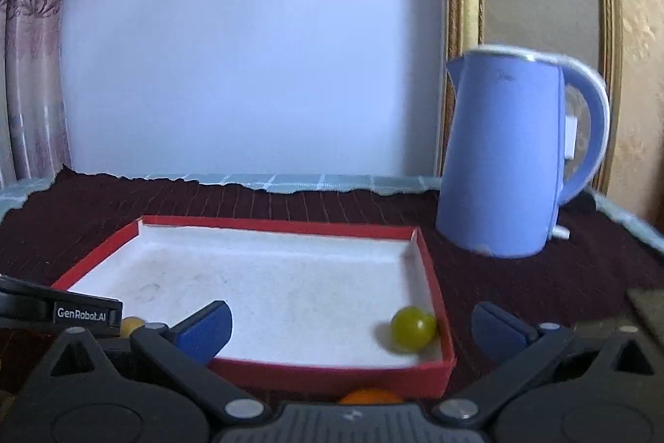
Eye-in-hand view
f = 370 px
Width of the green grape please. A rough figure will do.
0.03 metres.
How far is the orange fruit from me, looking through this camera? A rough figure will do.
0.18 metres.
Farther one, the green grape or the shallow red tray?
The shallow red tray.
